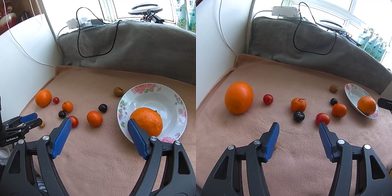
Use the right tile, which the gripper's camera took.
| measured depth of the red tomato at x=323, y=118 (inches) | 7.4 |
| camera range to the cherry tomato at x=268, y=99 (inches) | 8.0 |
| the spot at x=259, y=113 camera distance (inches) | 7.4 |
